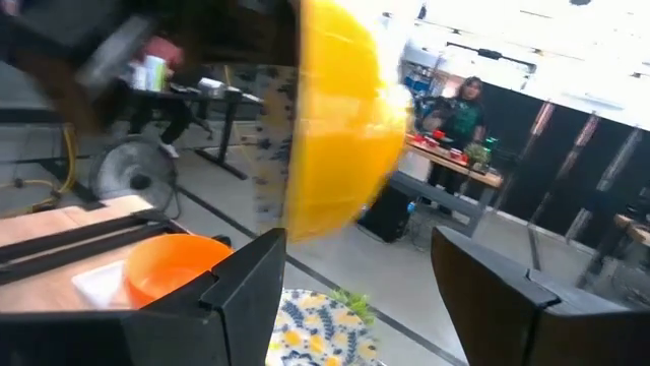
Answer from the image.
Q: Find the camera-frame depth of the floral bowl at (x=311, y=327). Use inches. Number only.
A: 13
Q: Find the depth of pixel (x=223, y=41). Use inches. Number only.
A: 7
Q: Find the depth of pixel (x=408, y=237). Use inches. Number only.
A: 125
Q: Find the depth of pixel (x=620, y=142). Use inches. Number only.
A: 132
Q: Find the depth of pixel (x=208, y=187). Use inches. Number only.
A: 116
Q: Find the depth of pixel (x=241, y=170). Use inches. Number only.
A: 138
